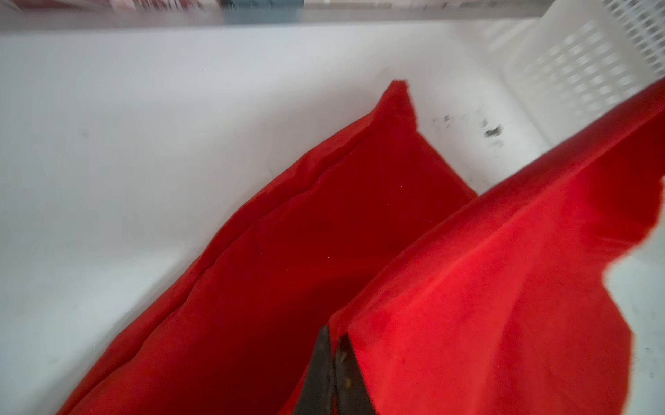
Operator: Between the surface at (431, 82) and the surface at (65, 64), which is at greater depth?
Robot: the surface at (431, 82)
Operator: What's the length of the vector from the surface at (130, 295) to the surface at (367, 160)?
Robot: about 8.0 in
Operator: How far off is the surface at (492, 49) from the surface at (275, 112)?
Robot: about 11.3 in
